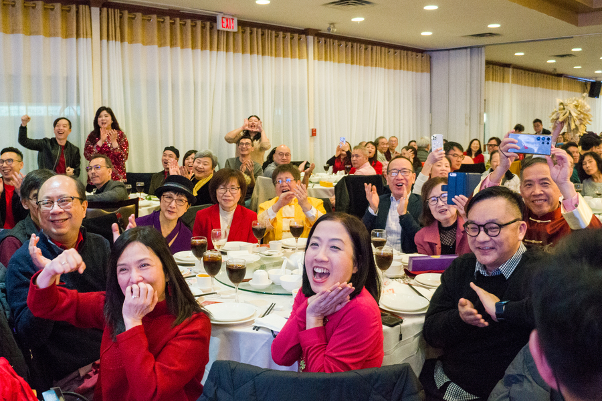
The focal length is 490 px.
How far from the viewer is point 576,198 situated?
235 cm

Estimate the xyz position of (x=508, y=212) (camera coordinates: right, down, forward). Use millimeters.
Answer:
(732, 41, 1735)

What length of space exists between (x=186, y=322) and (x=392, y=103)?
348 inches

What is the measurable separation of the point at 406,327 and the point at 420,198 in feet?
6.22

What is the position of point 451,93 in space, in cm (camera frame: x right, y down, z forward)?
(310, -220, 1016)

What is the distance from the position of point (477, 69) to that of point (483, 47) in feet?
1.40

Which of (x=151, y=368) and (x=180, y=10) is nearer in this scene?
(x=151, y=368)

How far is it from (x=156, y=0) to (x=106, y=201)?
3.73 metres

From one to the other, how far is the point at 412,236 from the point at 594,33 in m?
7.52

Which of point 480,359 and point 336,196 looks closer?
point 480,359

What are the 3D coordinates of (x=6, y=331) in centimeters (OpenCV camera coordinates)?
(-92, 41, 154)

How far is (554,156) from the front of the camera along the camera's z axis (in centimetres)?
247

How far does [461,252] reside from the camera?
255 cm

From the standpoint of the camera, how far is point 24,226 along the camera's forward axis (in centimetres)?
244

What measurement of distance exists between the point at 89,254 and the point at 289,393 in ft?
4.67

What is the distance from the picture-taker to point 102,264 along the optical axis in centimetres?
215

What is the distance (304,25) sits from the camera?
7.79 metres

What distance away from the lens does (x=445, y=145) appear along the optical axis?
6.04 metres

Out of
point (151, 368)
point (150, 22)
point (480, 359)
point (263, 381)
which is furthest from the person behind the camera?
point (150, 22)

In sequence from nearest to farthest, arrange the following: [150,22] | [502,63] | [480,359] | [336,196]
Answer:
[480,359]
[336,196]
[150,22]
[502,63]

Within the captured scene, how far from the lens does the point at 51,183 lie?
212 centimetres

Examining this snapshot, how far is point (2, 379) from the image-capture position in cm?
115

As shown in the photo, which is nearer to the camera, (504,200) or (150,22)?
(504,200)
